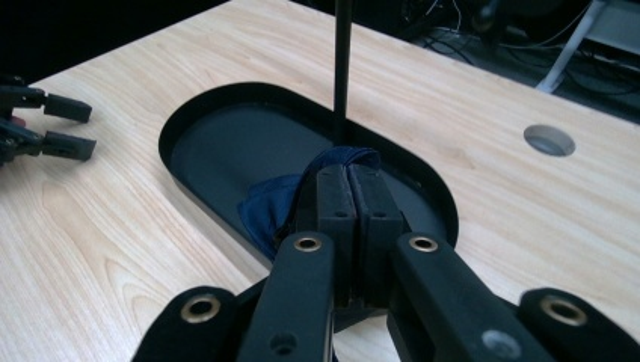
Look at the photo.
In this picture, how far from the camera is the spot at (524, 29), in centimeters? Leave out the unit.
Answer: 169.0
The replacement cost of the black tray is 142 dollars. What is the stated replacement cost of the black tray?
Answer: The stated replacement cost of the black tray is 142 dollars.
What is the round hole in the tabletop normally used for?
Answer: Routing cables through the desk
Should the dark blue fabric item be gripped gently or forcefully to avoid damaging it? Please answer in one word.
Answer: Gently
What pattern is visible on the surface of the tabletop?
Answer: A light wood grain
I want to know how far the tray at (180, 121) is from the camera. I need it in centimeters. Leave out the unit.
Answer: 34.6
